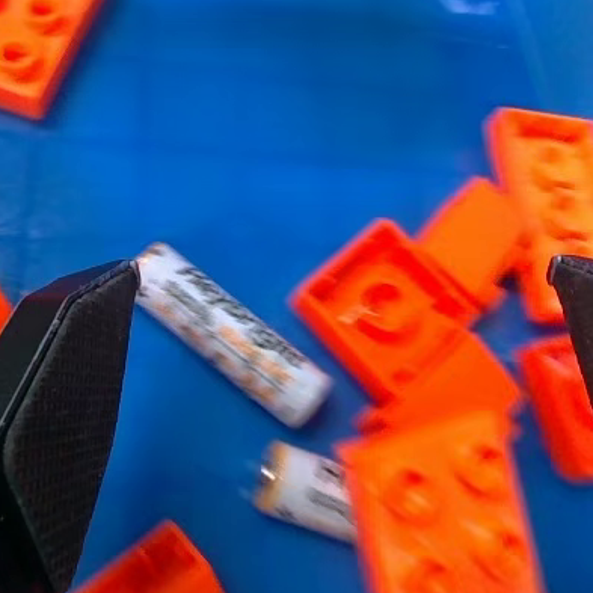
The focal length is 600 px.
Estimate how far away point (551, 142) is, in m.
0.170
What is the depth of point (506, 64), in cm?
20.1
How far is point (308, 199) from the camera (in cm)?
16.3
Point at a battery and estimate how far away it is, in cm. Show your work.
Position in the image: (279, 377)
Edge pixels: (137, 261), (315, 408)
Apparent size = sqrt((315 - 137)^2 + (408 - 261)^2) = 231 px
Real size: about 5.0 cm
Depth = focal length * real size / apparent size = 600 * 5.0 / 231 = 13.0 cm
